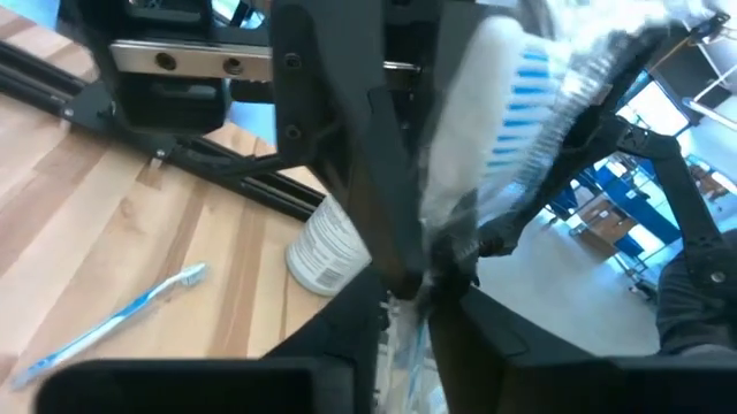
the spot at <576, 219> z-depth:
190.9 inches
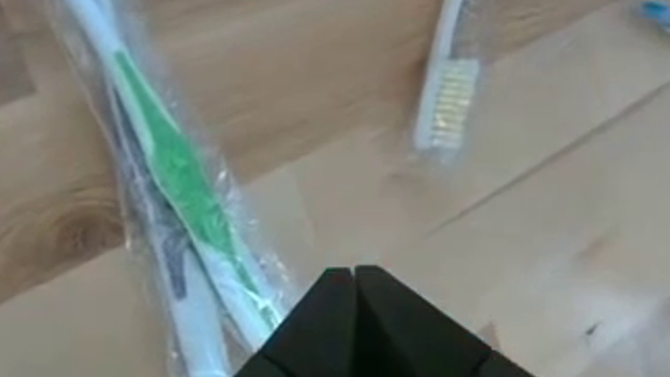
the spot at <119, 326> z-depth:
6.8 inches
